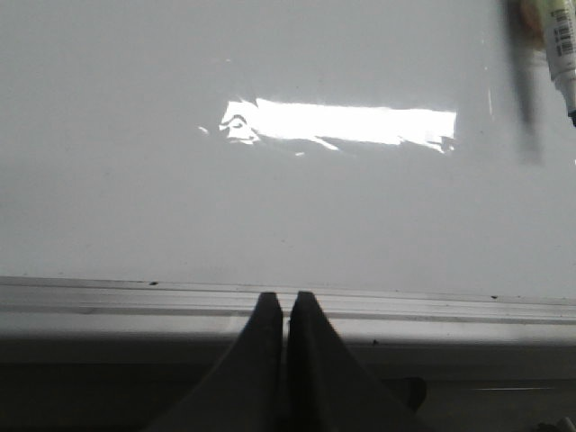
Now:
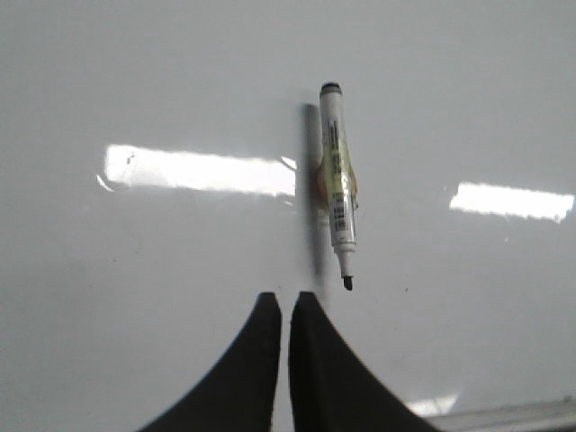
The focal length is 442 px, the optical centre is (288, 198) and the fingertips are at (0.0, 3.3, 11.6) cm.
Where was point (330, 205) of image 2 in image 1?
[545, 29]
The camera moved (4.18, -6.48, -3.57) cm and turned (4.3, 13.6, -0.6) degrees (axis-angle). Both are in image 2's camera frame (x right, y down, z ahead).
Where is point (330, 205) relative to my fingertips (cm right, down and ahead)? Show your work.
Match in image 1: (545, 29)
Lens distortion: small
With the camera's turn undone = (545, 29) rotated by (-4.3, -13.6, 0.6) degrees = (417, 82)
Disparity in y = 82 − 205 = -123 px
Pixels from centre = 82 − 198 = -116 px
Depth = (focal length × move down − pixels from centre × move ahead) ÷ disparity = (442 × (-6.48) − (-116) × (-3.57)) ÷ (-123) = (-2864.16 − 414.12) ÷ (-123) = -3278.28 ÷ (-123) = 26.7 cm
Right of the camera = (x − centre x) × depth ÷ focal length = (330 − 288) × 26.7 ÷ 442 = 2.5 cm
Down from the camera = (y − centre y) × depth ÷ focal length = (205 − 198) × 26.7 ÷ 442 = 0.4 cm
From the fingertips = (right, down, depth) − fingertips = (2.5, 0.4, 26.7) − (0.0, 3.3, 11.6) = (2.5, -2.9, 15.1) cm
Between the fingers? no
